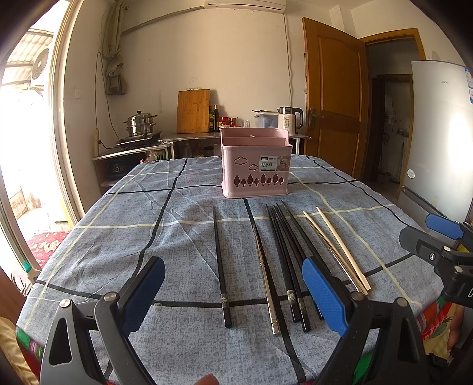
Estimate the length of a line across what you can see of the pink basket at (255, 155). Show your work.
True size ≈ 14.4 cm
Opposite edges: (222, 163), (290, 161)
Size in the image = sqrt((290 - 222)^2 + (163 - 161)^2) = 68 px
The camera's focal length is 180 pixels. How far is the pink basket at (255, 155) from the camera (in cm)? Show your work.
Depth = focal length * true size / size in the image = 180 * 14.4 / 68 = 38.1 cm
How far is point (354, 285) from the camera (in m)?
0.172
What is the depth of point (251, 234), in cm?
27.6
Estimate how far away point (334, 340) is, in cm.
11.9
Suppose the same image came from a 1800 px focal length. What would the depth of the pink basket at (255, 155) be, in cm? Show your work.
Depth = focal length * true size / size in the image = 1800 * 14.4 / 68 = 381.2 cm
